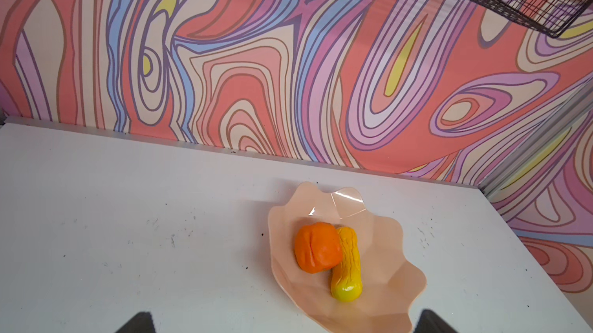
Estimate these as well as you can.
Horizontal direction the fruit bowl at (x=376, y=316) must be moved in the image to align with the gripper: left.
Direction to move the gripper sideways, away from the yellow gourd: left.
